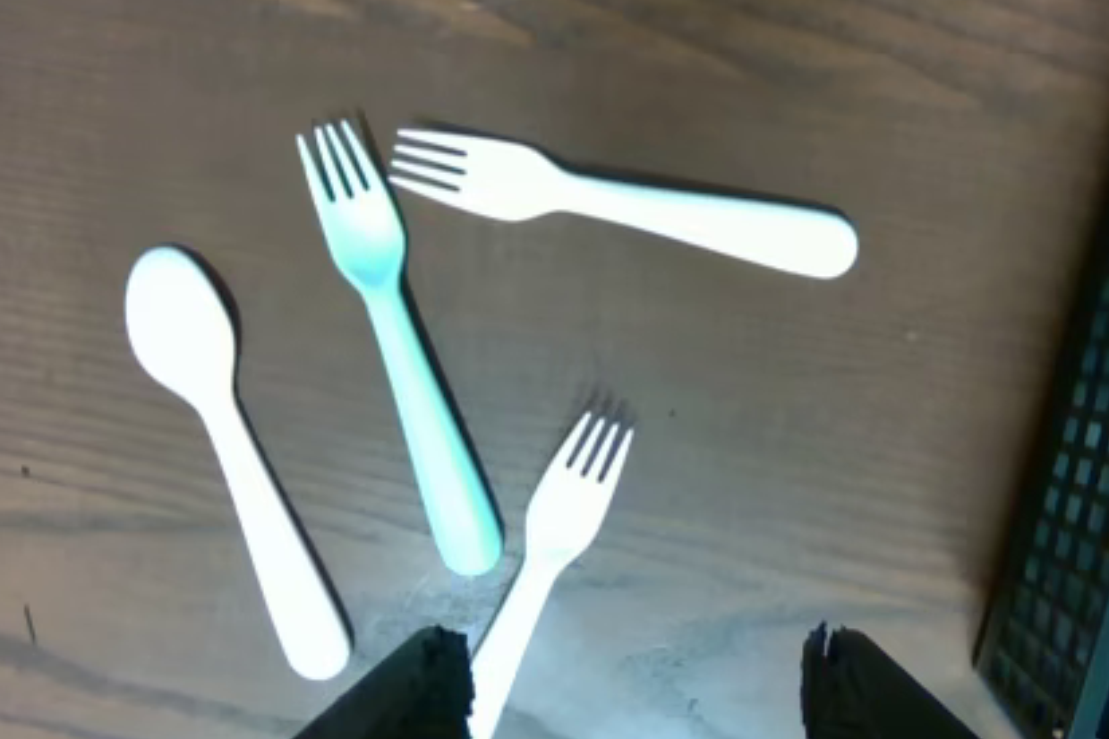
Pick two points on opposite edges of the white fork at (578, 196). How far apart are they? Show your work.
Actual size ≈ 16.4 cm
Edges: (392, 156), (854, 257)
Apparent size = sqrt((854 - 392)^2 + (257 - 156)^2) = 473 px
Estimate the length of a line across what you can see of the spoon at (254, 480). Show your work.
Actual size ≈ 15.8 cm
Edges: (143, 255), (345, 662)
Apparent size = sqrt((345 - 143)^2 + (662 - 255)^2) = 454 px
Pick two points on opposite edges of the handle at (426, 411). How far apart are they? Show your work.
Actual size ≈ 10.4 cm
Edges: (386, 291), (480, 574)
Apparent size = sqrt((480 - 386)^2 + (574 - 291)^2) = 298 px
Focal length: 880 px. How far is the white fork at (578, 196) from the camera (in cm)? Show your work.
Depth = focal length * actual size / apparent size = 880 * 16.4 / 473 = 30.5 cm
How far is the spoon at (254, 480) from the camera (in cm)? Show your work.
Depth = focal length * actual size / apparent size = 880 * 15.8 / 454 = 30.6 cm
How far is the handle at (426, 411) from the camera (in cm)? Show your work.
Depth = focal length * actual size / apparent size = 880 * 10.4 / 298 = 30.7 cm
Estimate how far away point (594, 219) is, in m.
0.30
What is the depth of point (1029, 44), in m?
0.31
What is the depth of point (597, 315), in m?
0.31
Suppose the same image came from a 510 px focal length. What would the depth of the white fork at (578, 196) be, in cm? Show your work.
Depth = focal length * actual size / apparent size = 510 * 16.4 / 473 = 17.7 cm
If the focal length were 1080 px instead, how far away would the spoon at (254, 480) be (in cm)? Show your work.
Depth = focal length * actual size / apparent size = 1080 * 15.8 / 454 = 37.6 cm
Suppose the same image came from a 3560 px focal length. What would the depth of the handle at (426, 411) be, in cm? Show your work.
Depth = focal length * actual size / apparent size = 3560 * 10.4 / 298 = 124.2 cm
